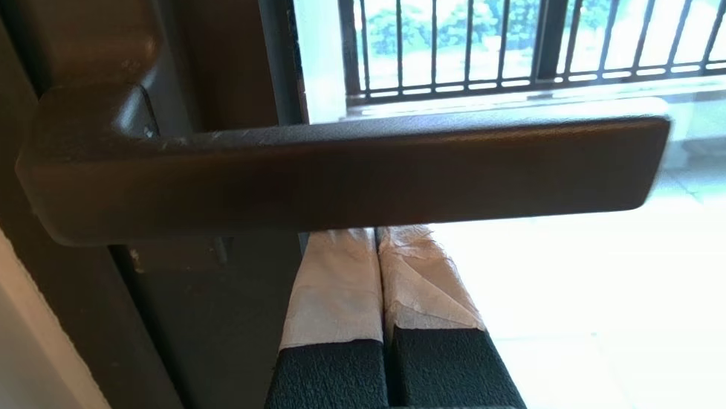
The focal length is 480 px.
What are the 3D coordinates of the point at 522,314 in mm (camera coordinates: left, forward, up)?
(-451, 1412, -314)

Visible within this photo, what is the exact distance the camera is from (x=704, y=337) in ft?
4.309

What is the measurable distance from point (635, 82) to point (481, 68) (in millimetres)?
535

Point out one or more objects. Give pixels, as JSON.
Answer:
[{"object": "handle", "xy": [339, 172]}]

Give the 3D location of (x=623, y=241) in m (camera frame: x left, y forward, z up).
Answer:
(-0.822, 1.590, -0.116)

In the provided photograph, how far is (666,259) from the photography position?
1.520m

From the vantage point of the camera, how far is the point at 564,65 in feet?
5.842

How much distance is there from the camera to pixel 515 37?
175.2 cm

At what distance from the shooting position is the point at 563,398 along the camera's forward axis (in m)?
1.221

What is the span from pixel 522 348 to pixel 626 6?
1.219 meters

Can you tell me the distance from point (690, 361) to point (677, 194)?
683 mm

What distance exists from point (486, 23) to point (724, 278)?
1076mm

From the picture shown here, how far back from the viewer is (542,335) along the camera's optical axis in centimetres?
135.5

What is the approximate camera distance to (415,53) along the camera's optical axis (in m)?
1.783

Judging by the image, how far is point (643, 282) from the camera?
4.788 ft
